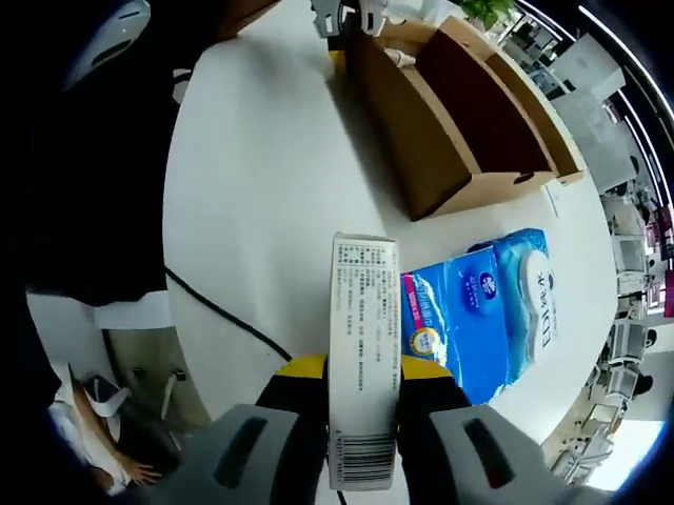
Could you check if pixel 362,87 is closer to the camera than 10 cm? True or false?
false
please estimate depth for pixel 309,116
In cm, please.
Roughly 21 cm.
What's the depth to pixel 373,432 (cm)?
Somewhere near 7 cm.
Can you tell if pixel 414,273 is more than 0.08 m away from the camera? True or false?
true
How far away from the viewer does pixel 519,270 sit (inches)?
It's 6 in away.
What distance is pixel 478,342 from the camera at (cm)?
Depth: 14 cm.
